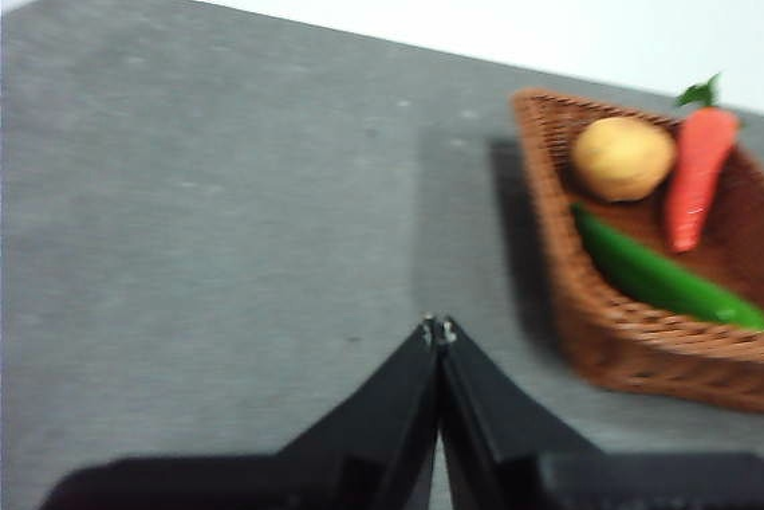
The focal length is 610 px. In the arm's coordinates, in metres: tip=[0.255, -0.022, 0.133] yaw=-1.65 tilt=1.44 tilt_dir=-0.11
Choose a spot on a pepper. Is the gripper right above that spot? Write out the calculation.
Pepper: pixel (665, 279)
Spot straight below the gripper: below the image
Error right in the image ≈ 0.151 m
Error up in the image ≈ 0.186 m
Image right, in the arm's axes = (cos(yaw), sin(yaw)) = (cos(-1.65), sin(-1.65)) = (-0.079, -0.997)
Image up, in the arm's axes = (-sin(yaw), cos(yaw)) = (0.997, -0.079)
Move = error right × image right + error up × image up = 0.151 × (-0.079, -0.997) + 0.186 × (0.997, -0.079) = (0.174, -0.165) m
Target = tip + move = (0.255, -0.022) + (0.174, -0.165) = (0.429, -0.187) m
Distance to move = √(0.174² + (-0.165)²) = 0.240 m
Lined up (within 0.02 m)? 0.240 ≥ 0.02, so no
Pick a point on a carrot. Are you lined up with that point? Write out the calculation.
Carrot: pixel (696, 175)
Spot straight below the gripper: below the image
Error right in the image ≈ 0.208 m
Error up in the image ≈ 0.309 m
Image right, in the arm's axes = (cos(yaw), sin(yaw)) = (cos(-1.65), sin(-1.65)) = (-0.079, -0.997)
Image up, in the arm's axes = (-sin(yaw), cos(yaw)) = (0.997, -0.079)
Move = error right × image right + error up × image up = 0.208 × (-0.079, -0.997) + 0.309 × (0.997, -0.079) = (0.292, -0.232) m
Target = tip + move = (0.255, -0.022) + (0.292, -0.232) = (0.547, -0.254) m
Distance to move = √(0.292² + (-0.232)²) = 0.373 m
Lined up (within 0.02 m)? 0.373 ≥ 0.02, so no
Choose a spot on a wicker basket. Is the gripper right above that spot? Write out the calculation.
Wicker basket: pixel (672, 354)
Spot straight below the gripper: below the image
Error right in the image ≈ 0.125 m
Error up in the image ≈ 0.108 m
Image right, in the arm's axes = (cos(yaw), sin(yaw)) = (cos(-1.65), sin(-1.65)) = (-0.079, -0.997)
Image up, in the arm's axes = (-sin(yaw), cos(yaw)) = (0.997, -0.079)
Move = error right × image right + error up × image up = 0.125 × (-0.079, -0.997) + 0.108 × (0.997, -0.079) = (0.098, -0.133) m
Target = tip + move = (0.255, -0.022) + (0.098, -0.133) = (0.353, -0.155) m
Distance to move = √(0.098² + (-0.133)²) = 0.165 m
Lined up (within 0.02 m)? 0.165 ≥ 0.02, so no
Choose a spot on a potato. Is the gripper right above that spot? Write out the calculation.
Potato: pixel (625, 157)
Spot straight below the gripper: below the image
Error right in the image ≈ 0.148 m
Error up in the image ≈ 0.300 m
Image right, in the arm's axes = (cos(yaw), sin(yaw)) = (cos(-1.65), sin(-1.65)) = (-0.079, -0.997)
Image up, in the arm's axes = (-sin(yaw), cos(yaw)) = (0.997, -0.079)
Move = error right × image right + error up × image up = 0.148 × (-0.079, -0.997) + 0.300 × (0.997, -0.079) = (0.287, -0.171) m
Target = tip + move = (0.255, -0.022) + (0.287, -0.171) = (0.542, -0.193) m
Distance to move = √(0.287² + (-0.171)²) = 0.334 m
Lined up (within 0.02 m)? 0.334 ≥ 0.02, so no
